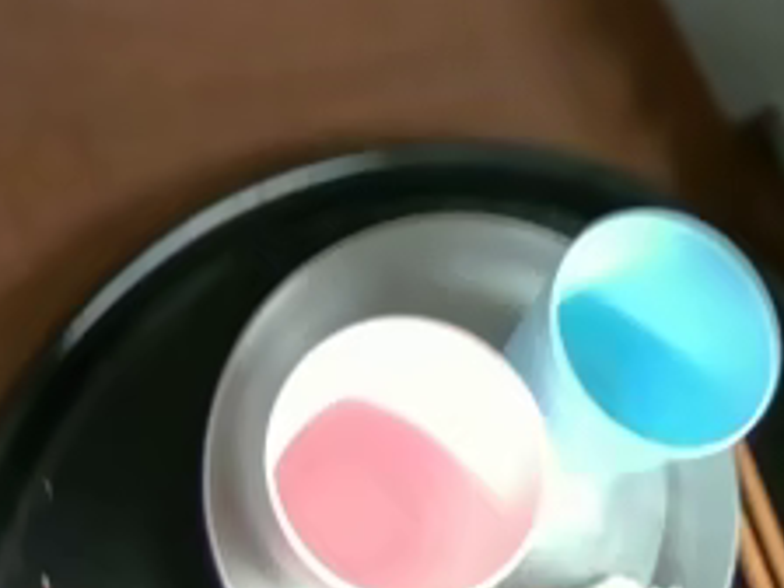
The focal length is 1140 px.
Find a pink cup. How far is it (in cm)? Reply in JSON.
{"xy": [404, 421], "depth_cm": 31.0}
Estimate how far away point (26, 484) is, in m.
0.345
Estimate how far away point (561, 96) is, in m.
0.478
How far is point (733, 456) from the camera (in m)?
0.424
